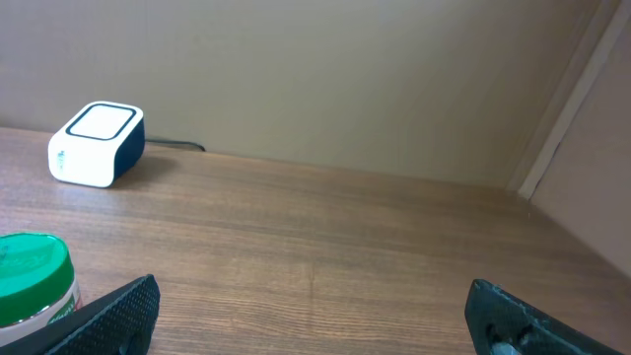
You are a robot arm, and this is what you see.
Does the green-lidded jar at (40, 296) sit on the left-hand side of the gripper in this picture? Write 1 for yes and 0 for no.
1
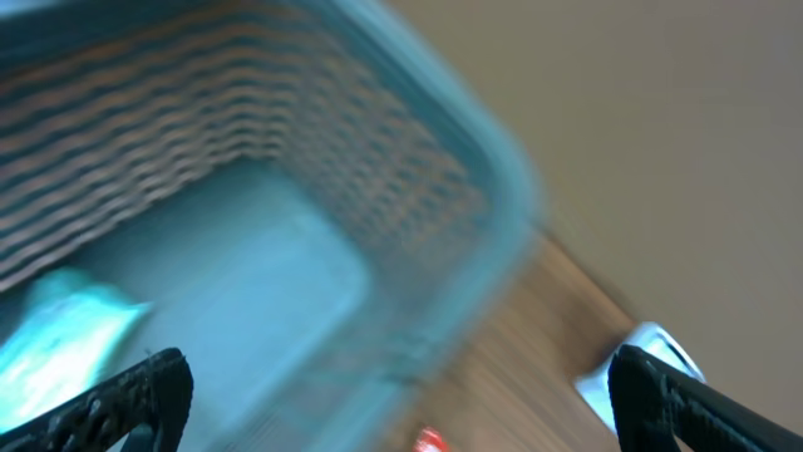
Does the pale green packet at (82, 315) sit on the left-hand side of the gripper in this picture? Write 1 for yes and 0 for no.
1
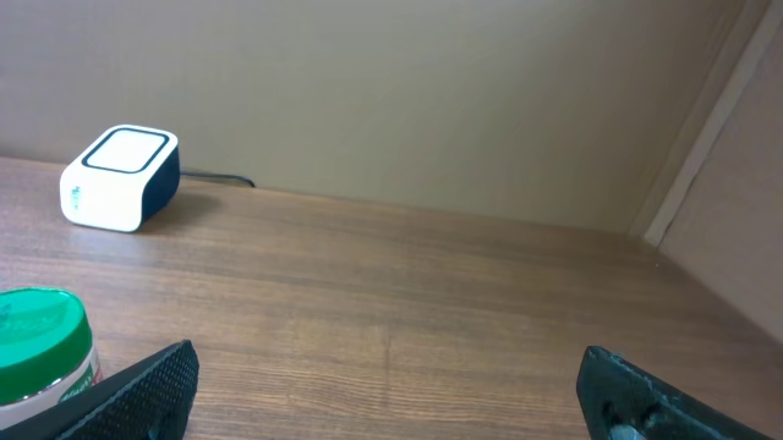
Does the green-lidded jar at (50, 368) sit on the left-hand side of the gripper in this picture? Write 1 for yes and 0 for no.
1
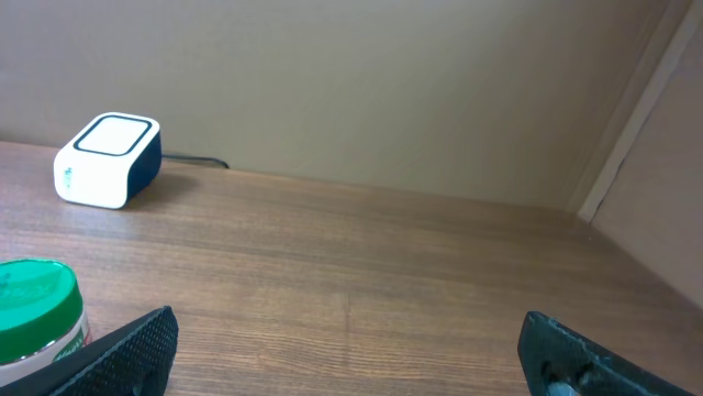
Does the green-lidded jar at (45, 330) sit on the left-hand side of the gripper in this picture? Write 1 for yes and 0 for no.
1
